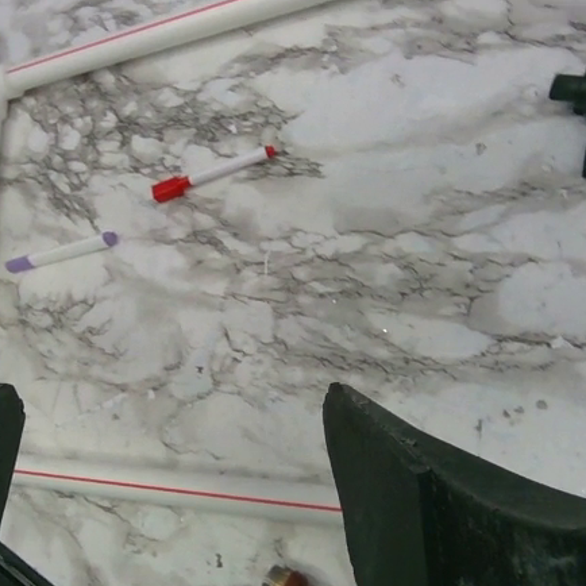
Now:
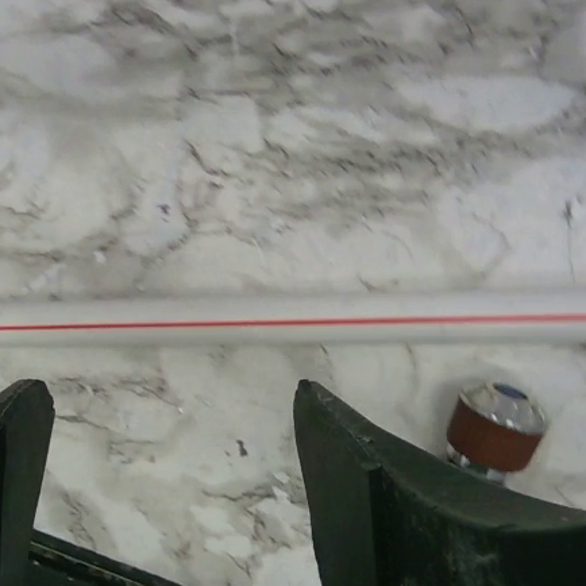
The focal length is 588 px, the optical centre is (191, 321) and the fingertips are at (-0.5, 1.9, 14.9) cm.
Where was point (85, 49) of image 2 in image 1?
[172, 255]
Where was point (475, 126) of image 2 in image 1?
[418, 351]
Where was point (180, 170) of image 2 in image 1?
[215, 345]
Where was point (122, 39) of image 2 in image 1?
[195, 252]
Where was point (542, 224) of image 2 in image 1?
[459, 432]
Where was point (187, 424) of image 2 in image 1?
[184, 532]
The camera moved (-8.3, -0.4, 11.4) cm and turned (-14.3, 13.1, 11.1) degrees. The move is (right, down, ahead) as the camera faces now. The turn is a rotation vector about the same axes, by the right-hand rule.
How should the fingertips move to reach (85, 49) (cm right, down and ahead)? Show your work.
Same point in image 1: (172, 255)
Lens distortion: small
Corrected for the turn = (172, 255) rotated by (14.3, -13.1, -11.1) degrees = (-1, 113)
Parallax in x = -1 - 85 = -86 px
Pixels from centre = -1 - 191 = -192 px
Depth = (focal length × move right - pixels from centre × move ahead) / parallax = (588 × (-8.3) - (-192) × 11.4) / (-86) = (-4880.4 - (-2188.8)) / (-86) = -2691.6 / (-86) = 31.3 cm
Right of the camera = (x - centre x) × depth / focal length = (85 - 191) × 31.3 / 588 = -5.6 cm
Down from the camera = (y - centre y) × depth / focal length = (49 - 321) × 31.3 / 588 = -14.5 cm
Offset = (right, down, depth) - fingertips = (-5.6, -14.5, 31.3) - (-0.5, 1.9, 14.9) = (-5.1, -16.4, 16.4) cm
Would closing now pinch that exact spot? no
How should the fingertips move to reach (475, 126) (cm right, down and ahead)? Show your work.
Same point in image 1: (418, 351)
Lens distortion: small
Corrected for the turn = (418, 351) rotated by (14.3, -13.1, -11.1) degrees = (265, 175)
Parallax in x = 265 - 475 = -210 px
Pixels from centre = 265 - 191 = 74 px
Depth = (focal length × move right - pixels from centre × move ahead) / parallax = (588 × (-8.3) - 74 × 11.4) / (-210) = (-4880.4 - 843.6) / (-210) = -5724 / (-210) = 27.3 cm
Right of the camera ≈ 13.3 cm
Down from the camera ≈ -9.1 cm
Offset = (right, down, depth) - fingertips = (13.3, -9.1, 27.3) - (-0.5, 1.9, 14.9) = (13.8, -11.0, 12.4) cm
Would closing now pinch that exact spot? no
